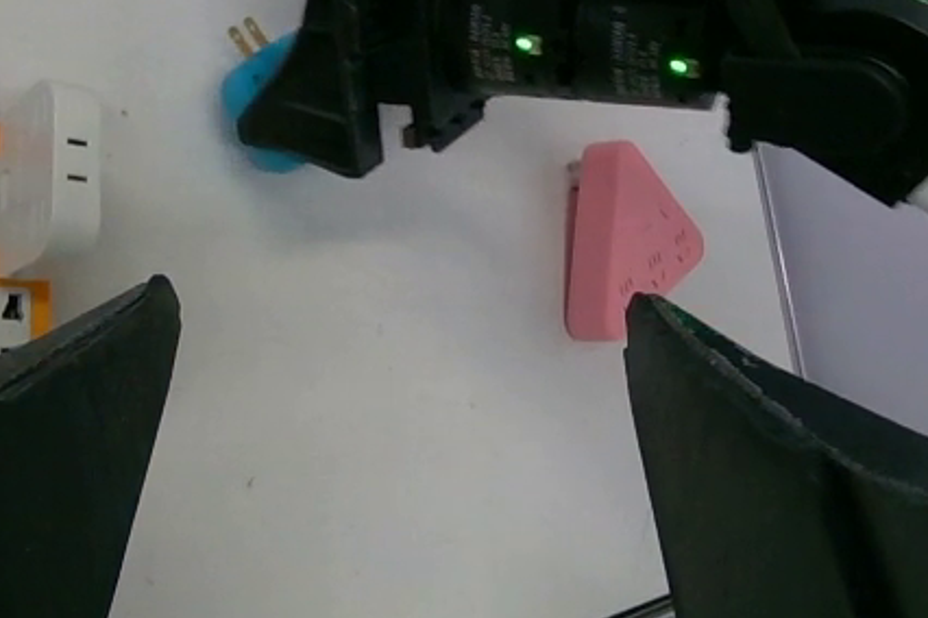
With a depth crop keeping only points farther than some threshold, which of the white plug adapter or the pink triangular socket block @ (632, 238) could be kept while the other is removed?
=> the pink triangular socket block
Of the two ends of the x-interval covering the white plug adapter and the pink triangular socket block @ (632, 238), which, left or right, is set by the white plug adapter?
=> left
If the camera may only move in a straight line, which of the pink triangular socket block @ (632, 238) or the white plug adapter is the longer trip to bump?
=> the pink triangular socket block
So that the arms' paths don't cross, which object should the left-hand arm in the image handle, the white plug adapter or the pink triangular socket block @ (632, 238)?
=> the white plug adapter
